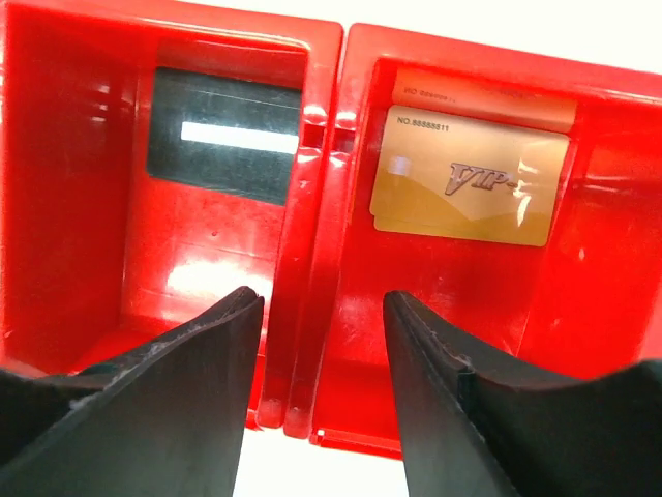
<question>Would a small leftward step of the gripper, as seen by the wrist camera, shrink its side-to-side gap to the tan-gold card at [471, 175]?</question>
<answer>no</answer>
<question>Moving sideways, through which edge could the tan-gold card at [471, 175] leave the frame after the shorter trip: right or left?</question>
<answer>right</answer>
